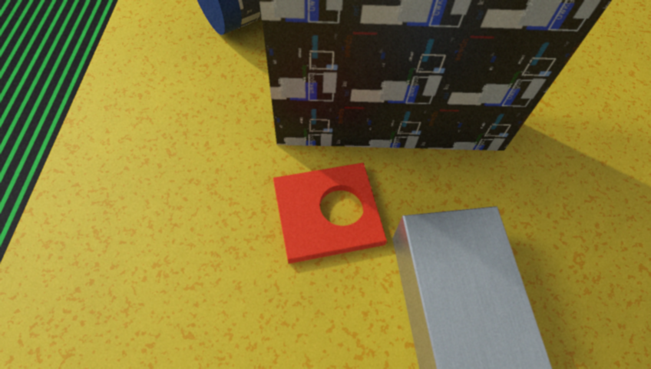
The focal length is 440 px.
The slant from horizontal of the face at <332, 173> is 0 deg.
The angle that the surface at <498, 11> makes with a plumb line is 0 deg.
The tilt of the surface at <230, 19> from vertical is 8 deg.
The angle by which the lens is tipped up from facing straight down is 28 deg.
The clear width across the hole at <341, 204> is 3.0 cm.
